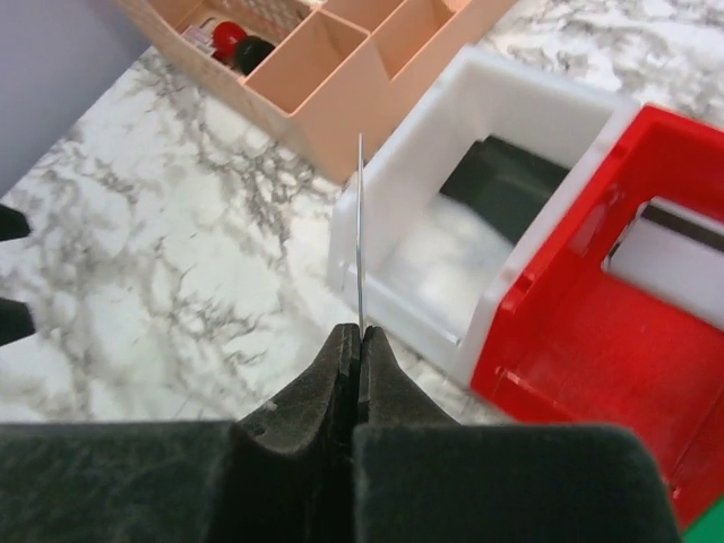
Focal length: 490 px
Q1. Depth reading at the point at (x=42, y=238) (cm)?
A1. 52.6 centimetres

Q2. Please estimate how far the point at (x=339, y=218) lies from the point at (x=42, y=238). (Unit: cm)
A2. 38.9 centimetres

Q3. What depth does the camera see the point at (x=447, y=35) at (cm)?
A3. 39.2 centimetres

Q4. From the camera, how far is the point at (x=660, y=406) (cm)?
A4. 26.6 centimetres

